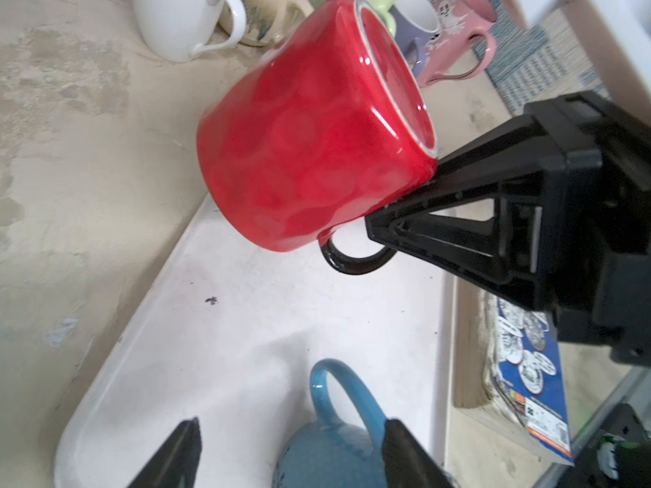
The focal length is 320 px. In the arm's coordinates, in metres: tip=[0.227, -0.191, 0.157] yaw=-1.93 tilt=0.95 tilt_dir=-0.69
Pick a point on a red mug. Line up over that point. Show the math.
Red mug: pixel (312, 133)
Spot straight below the gripper: (199, 390)
Offset right in the picture ≈ 0.004 m
Offset up in the picture ≈ 0.086 m
Picture right, in the arm's axes = (cos(yaw), sin(yaw)) = (cos(-1.93), sin(-1.93)) = (-0.352, -0.936)
Picture up, in the arm's axes = (-sin(yaw), cos(yaw)) = (0.936, -0.352)
Move = offset right * picture right + offset up * picture up = 0.004 * (-0.352, -0.936) + 0.086 * (0.936, -0.352) = (0.079, -0.034) m
Goal = tip + move = (0.227, -0.191) + (0.079, -0.034) = (0.306, -0.225) m
Length of the move = sqrt(0.079^2 + (-0.034)^2) = 0.086 m
Lined up before the move (within 0.02 m)? 0.086 >= 0.02, so no
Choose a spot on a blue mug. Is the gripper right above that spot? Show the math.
Blue mug: pixel (328, 466)
Spot straight below the gripper: (199, 390)
Offset right in the picture ≈ 0.066 m
Offset up in the picture ≈ -0.037 m
Picture right, in the arm's axes = (cos(yaw), sin(yaw)) = (cos(-1.93), sin(-1.93)) = (-0.352, -0.936)
Picture up, in the arm's axes = (-sin(yaw), cos(yaw)) = (0.936, -0.352)
Move = offset right * picture right + offset up * picture up = 0.066 * (-0.352, -0.936) + (-0.037) * (0.936, -0.352) = (-0.058, -0.049) m
Goal = tip + move = (0.227, -0.191) + (-0.058, -0.049) = (0.169, -0.240) m
Length of the move = sqrt((-0.058)^2 + (-0.049)^2) = 0.076 m
Lined up (within 0.02 m)? 0.076 >= 0.02, so no
